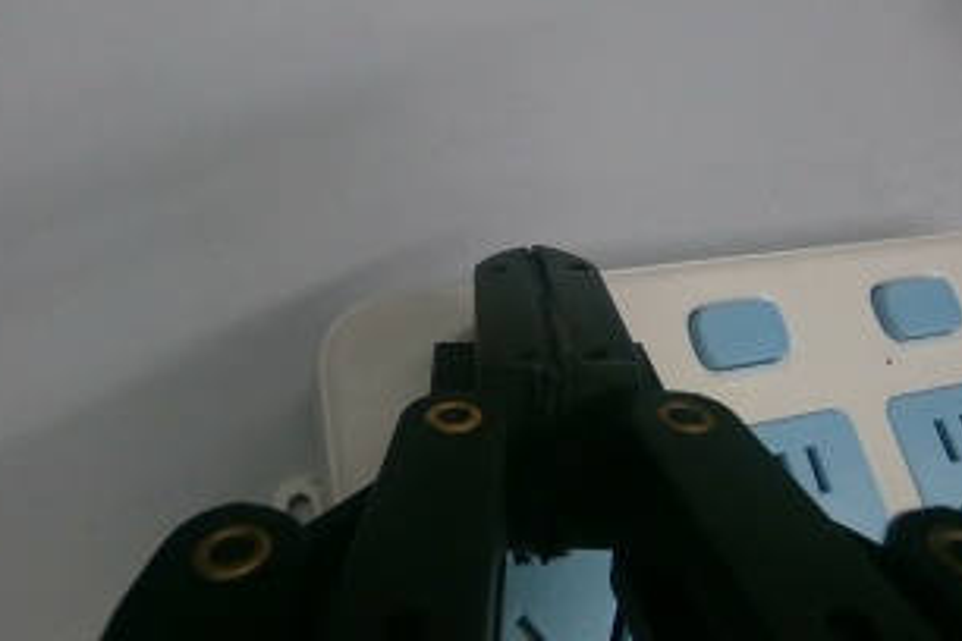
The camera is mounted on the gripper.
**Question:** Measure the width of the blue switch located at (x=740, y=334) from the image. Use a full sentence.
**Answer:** The blue switch located at (x=740, y=334) is roughly 0.4 inches across.

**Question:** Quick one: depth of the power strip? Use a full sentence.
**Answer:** The power strip is at a depth of 5.1 inches.

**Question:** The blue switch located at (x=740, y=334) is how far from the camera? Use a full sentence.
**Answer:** The blue switch located at (x=740, y=334) is at a depth of 4.9 inches.

